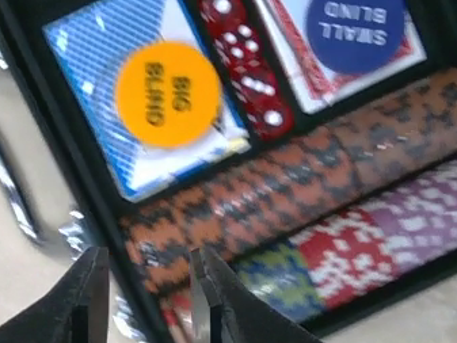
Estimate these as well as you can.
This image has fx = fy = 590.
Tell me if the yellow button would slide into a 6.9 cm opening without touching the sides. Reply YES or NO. YES
